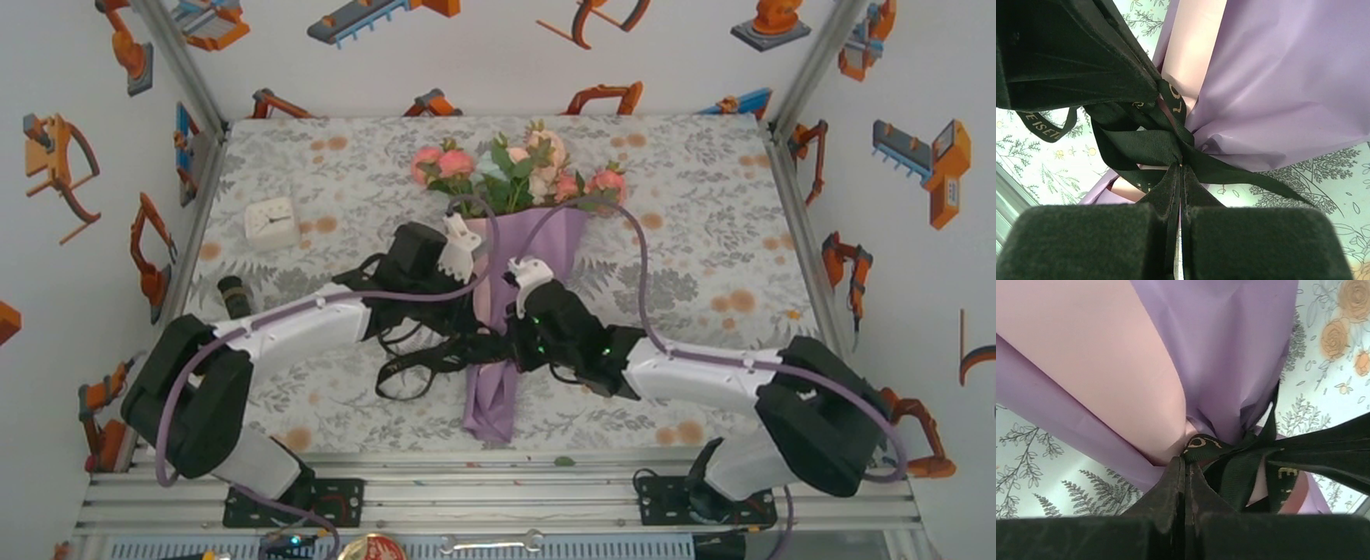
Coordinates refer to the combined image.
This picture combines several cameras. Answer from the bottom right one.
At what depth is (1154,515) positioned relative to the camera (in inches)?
3.10

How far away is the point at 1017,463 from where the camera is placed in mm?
178

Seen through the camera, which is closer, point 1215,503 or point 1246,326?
point 1215,503

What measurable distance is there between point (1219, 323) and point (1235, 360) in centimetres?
2.2

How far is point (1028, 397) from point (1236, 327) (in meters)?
0.107

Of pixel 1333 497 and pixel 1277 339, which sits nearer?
pixel 1277 339

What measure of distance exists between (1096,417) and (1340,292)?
0.224m

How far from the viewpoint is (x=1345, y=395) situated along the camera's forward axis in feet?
0.843

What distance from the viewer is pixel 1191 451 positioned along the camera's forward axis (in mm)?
142

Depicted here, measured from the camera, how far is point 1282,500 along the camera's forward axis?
16.6 cm

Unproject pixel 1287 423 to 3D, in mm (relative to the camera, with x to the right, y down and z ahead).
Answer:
(85, 3, 241)

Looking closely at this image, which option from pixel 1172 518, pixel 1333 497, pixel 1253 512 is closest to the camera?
pixel 1172 518

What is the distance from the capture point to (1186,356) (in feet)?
0.563

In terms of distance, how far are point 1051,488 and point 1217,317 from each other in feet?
0.472

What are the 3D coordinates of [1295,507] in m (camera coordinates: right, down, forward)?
(0.063, 0.050, 0.167)

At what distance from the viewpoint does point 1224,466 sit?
0.518 feet

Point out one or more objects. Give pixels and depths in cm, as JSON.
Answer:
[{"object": "lilac paper", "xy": [1231, 329], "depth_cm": 16.1}]

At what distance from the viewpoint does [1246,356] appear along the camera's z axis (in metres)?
0.160
